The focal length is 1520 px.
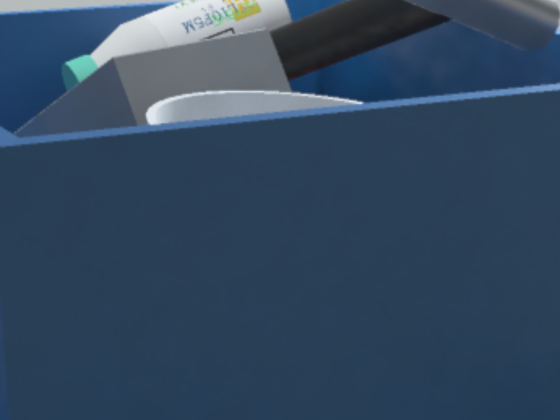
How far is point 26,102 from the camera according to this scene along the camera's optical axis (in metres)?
0.844

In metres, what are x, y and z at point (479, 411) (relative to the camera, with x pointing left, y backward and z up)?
(-0.070, -0.532, -0.071)

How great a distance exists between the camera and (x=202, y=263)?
1.567ft

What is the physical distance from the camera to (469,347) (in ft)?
1.722

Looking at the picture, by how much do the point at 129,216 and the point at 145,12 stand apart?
0.413 m

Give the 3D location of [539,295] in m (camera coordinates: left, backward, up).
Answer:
(-0.092, -0.533, -0.030)

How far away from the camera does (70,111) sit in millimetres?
646

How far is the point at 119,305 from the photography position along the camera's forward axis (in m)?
0.469

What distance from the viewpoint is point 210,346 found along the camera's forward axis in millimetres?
484

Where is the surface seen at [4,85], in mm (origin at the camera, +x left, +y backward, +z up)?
(150, -837, 68)

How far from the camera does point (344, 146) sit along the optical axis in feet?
1.607

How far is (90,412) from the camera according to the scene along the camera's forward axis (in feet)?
1.549

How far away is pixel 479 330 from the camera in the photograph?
1.723 ft

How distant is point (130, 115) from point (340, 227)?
14.8cm
